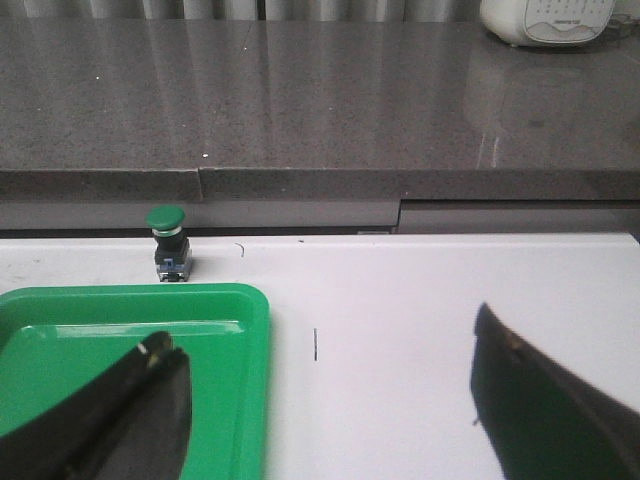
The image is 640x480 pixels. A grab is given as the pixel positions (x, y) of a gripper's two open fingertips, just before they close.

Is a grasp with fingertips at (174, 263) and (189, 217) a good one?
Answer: Yes

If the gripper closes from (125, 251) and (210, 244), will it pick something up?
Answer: Yes

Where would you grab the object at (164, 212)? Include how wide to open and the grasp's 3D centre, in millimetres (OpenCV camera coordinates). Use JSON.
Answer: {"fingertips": [[139, 245], [198, 234]], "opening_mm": 59, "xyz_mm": [-151, 12, 507]}

